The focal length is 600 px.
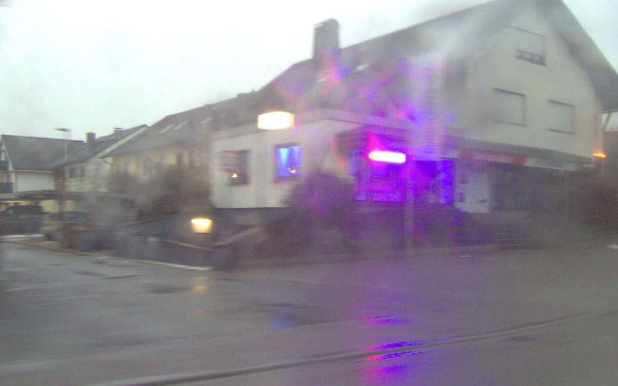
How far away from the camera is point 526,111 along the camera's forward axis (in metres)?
29.1

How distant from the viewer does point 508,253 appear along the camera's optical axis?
64.4 ft

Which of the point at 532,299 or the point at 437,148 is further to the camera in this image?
the point at 437,148

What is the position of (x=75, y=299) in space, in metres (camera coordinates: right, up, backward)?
(-3.57, -1.56, -8.86)

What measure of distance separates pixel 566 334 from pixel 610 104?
29.5 metres

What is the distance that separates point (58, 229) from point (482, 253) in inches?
635

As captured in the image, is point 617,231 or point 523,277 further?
point 617,231

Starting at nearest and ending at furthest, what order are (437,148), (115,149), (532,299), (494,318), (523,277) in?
1. (494,318)
2. (532,299)
3. (523,277)
4. (437,148)
5. (115,149)

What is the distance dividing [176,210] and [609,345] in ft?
58.4

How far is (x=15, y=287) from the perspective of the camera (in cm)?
987

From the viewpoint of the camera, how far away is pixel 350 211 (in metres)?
19.0

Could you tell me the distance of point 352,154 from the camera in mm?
21584

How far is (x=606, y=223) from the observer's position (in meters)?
28.2

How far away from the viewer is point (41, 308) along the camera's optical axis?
8123 mm

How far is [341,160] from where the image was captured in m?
21.0

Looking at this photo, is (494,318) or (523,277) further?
(523,277)

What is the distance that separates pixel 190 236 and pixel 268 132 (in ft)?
16.5

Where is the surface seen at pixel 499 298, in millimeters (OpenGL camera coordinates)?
(3281, -1779, -11038)

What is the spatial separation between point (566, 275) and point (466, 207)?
29.1 feet

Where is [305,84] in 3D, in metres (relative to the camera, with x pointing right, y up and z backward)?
(-0.29, 5.59, -32.94)

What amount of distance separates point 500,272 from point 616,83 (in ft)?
72.4

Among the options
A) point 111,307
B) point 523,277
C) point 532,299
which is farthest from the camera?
point 523,277

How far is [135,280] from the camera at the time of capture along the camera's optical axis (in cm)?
1158
